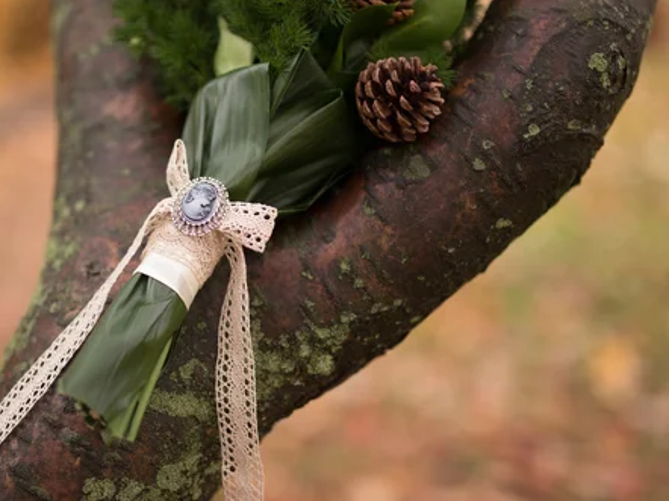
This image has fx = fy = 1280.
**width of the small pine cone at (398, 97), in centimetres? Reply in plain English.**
To fit around the small pine cone at (398, 97), the fingers should spread 4.6 centimetres.

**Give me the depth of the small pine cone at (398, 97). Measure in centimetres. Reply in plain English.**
In this image, the depth of the small pine cone at (398, 97) is roughly 67.6 centimetres.

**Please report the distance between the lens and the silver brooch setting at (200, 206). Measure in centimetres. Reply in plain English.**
The camera sees the silver brooch setting at (200, 206) at a depth of 66.5 centimetres.

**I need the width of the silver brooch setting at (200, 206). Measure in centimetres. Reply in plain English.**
Measured across, the silver brooch setting at (200, 206) comes to 2.7 centimetres.

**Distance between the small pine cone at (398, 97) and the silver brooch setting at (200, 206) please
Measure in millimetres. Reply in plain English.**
Straight-line distance, the small pine cone at (398, 97) to the silver brooch setting at (200, 206): 120 millimetres.

